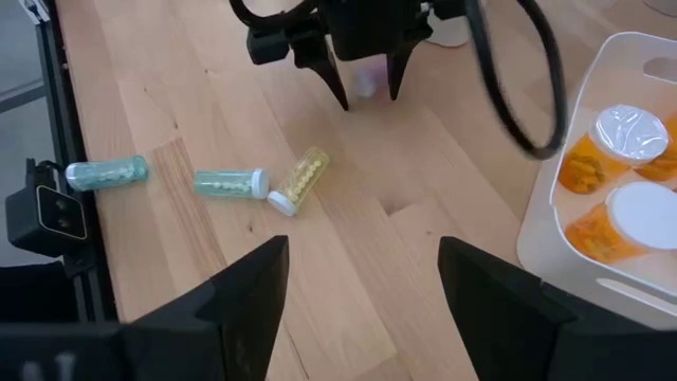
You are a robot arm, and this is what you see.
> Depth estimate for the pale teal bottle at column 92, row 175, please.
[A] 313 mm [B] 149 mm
A
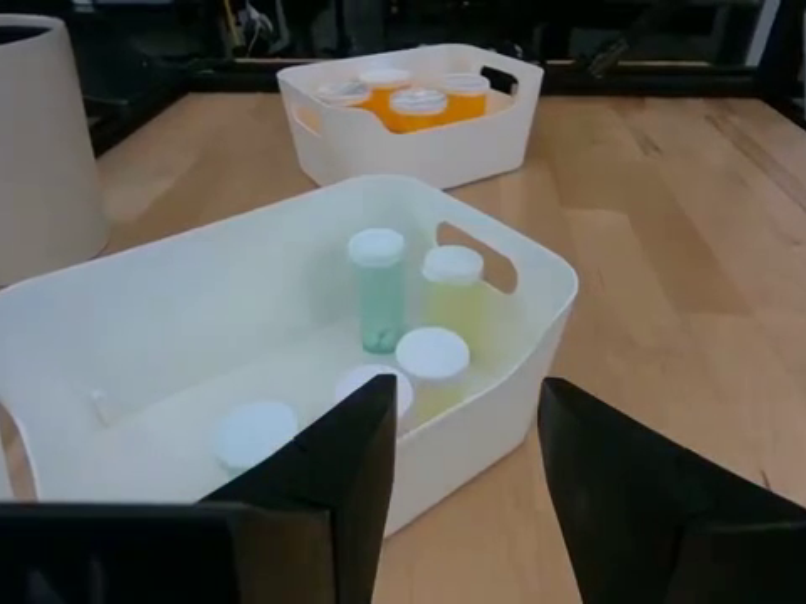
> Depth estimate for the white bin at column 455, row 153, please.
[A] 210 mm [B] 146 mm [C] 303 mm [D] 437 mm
D
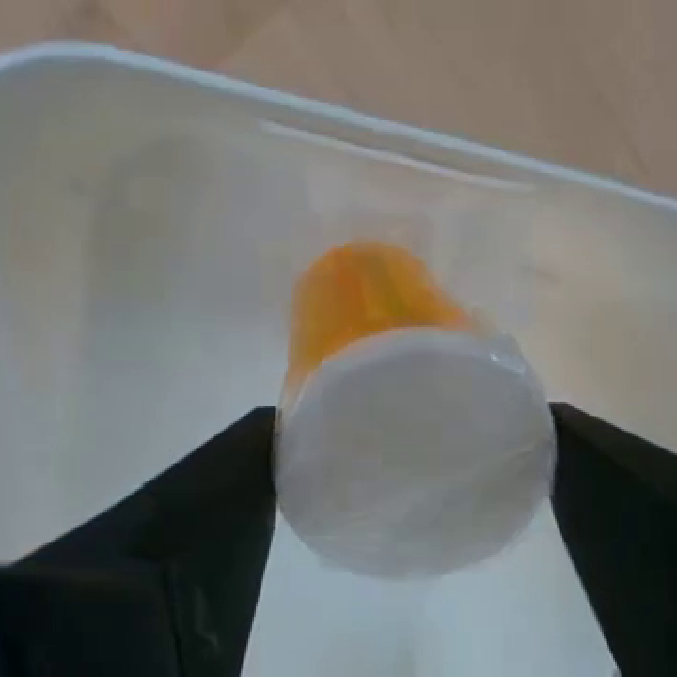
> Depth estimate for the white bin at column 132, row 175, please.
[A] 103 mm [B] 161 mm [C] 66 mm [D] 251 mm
B
